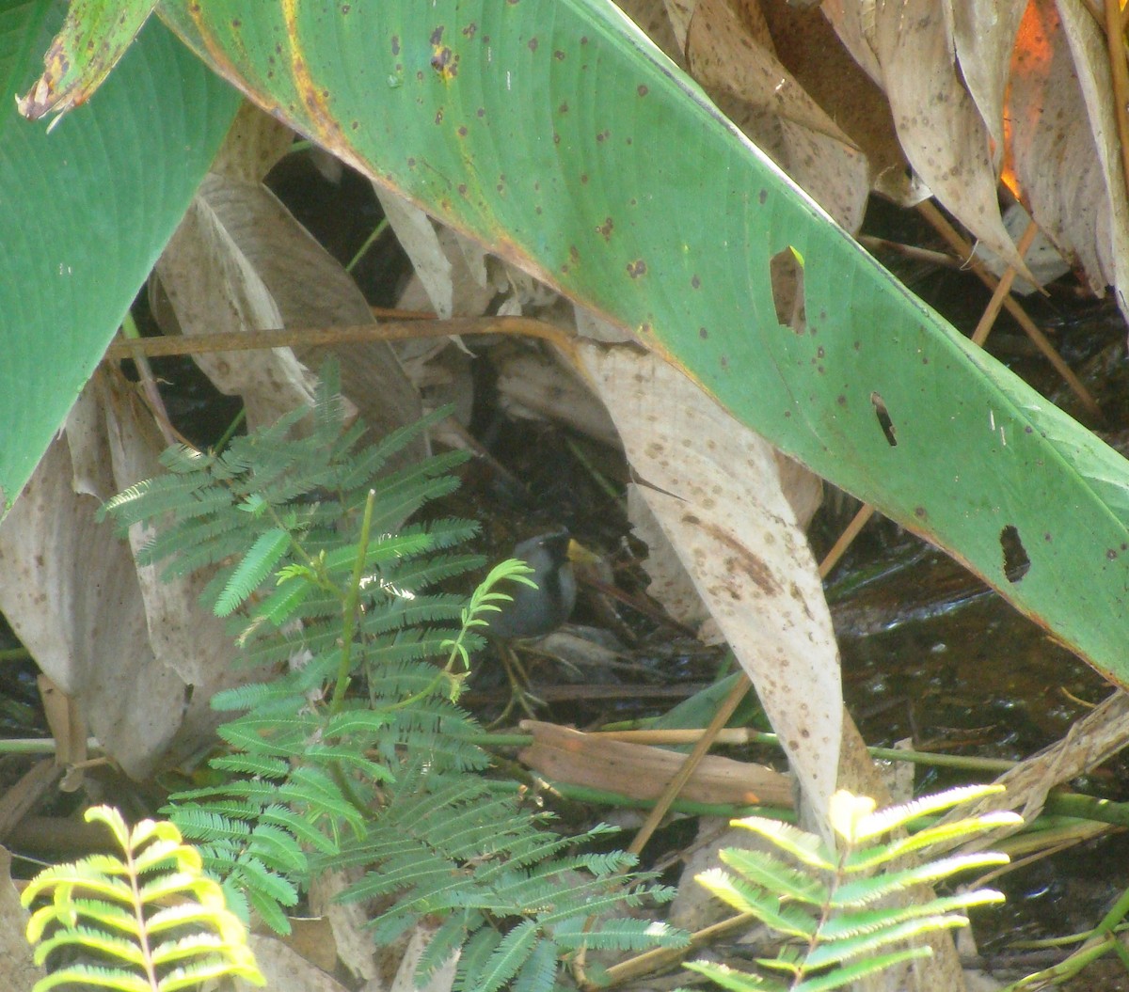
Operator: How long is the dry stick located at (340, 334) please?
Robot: Around 36.4 centimeters, longest side.
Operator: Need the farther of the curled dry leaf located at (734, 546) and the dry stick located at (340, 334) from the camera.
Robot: I'd go with the dry stick.
